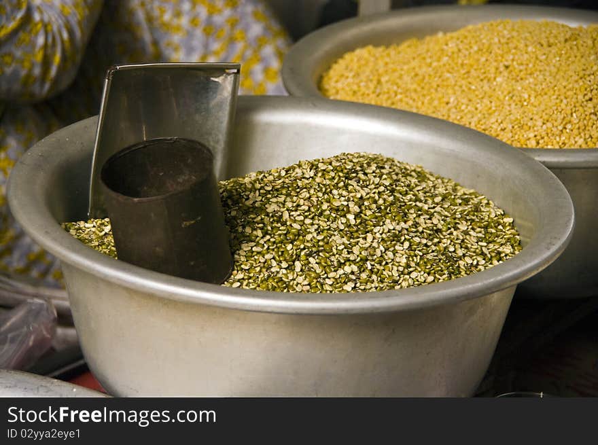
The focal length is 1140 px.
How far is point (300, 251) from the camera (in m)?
0.940
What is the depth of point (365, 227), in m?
0.969
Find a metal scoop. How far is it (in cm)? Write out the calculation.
Position in the image: (166, 165)
Edge pixels: (164, 65), (168, 273)
Size in the image = √((168 − 164)² + (273 − 65)²) = 208 px
Real size ≈ 17.3 cm
Depth = focal length × real size ÷ size in the image = 1140 × 17.3 ÷ 208 = 94.8 cm
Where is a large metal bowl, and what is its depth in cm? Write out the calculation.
Position in the image: (293, 325)
Edge pixels: (69, 285), (563, 248)
Size in the image = √((563 − 69)² + (285 − 248)²) = 495 px
Real size ≈ 37.8 cm
Depth = focal length × real size ÷ size in the image = 1140 × 37.8 ÷ 495 = 87.1 cm
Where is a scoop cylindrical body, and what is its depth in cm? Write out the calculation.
Position in the image: (168, 208)
Edge pixels: (134, 145), (208, 282)
Size in the image = √((208 − 134)² + (282 − 145)²) = 156 px
Real size ≈ 12.2 cm
Depth = focal length × real size ÷ size in the image = 1140 × 12.2 ÷ 156 = 89.2 cm
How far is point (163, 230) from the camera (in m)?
0.871
